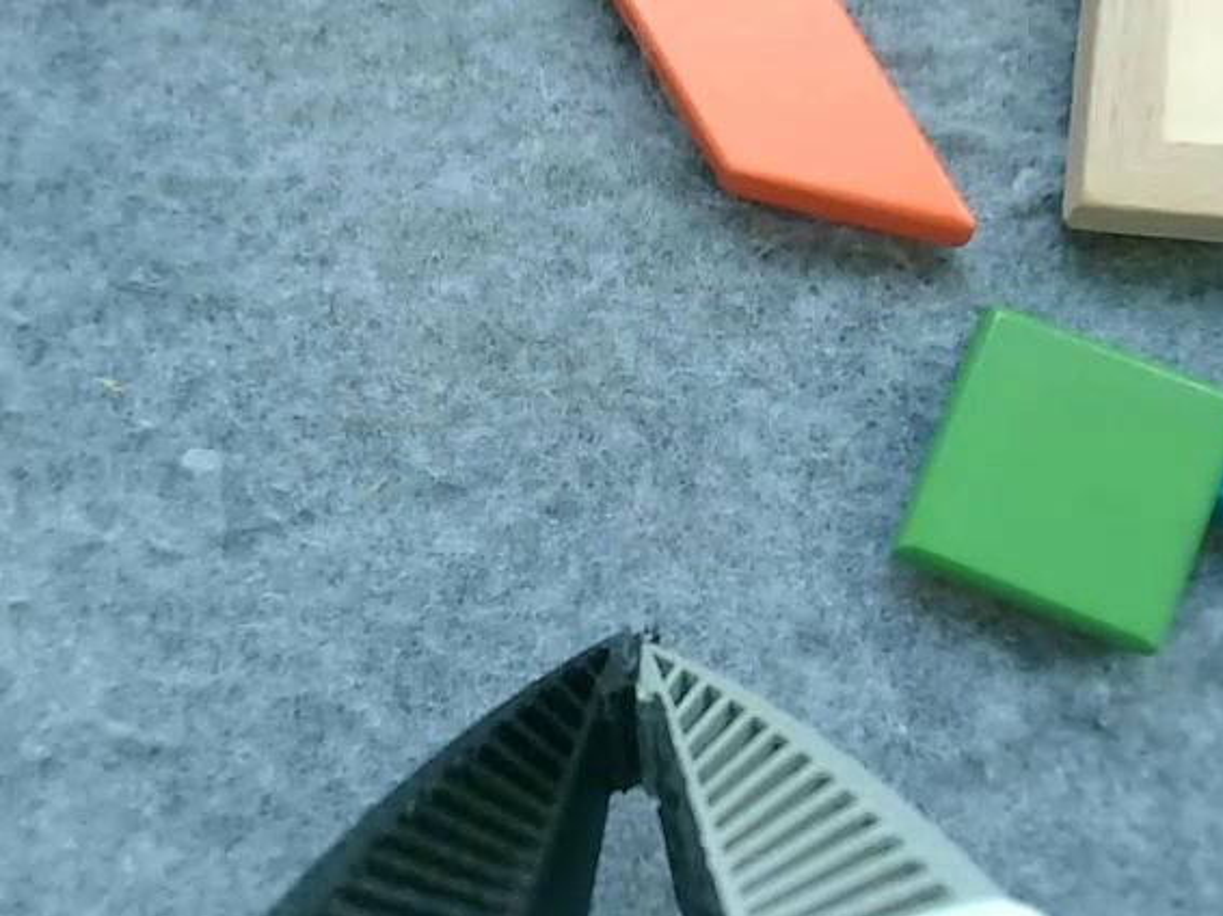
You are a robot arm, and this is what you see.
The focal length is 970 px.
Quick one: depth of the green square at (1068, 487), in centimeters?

Roughly 12.4 cm.

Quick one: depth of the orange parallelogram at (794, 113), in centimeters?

Roughly 13.1 cm.

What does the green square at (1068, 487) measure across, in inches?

Roughly 1.4 in.

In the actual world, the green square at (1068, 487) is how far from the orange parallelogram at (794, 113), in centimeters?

Roughly 6.1 cm.

